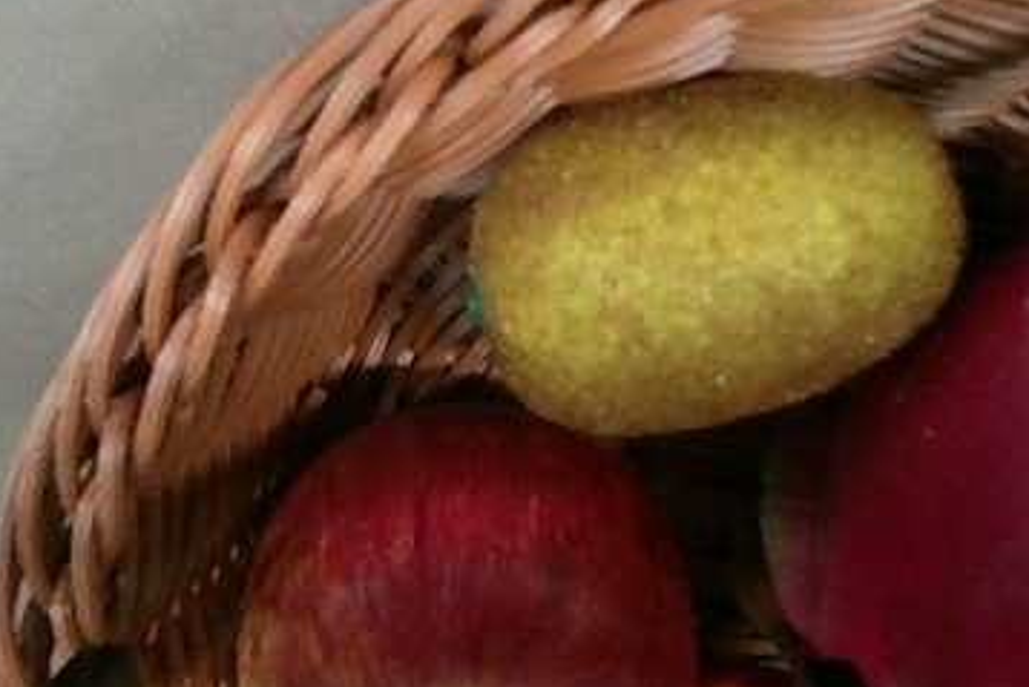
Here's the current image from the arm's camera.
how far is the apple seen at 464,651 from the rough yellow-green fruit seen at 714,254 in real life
0.060 meters.
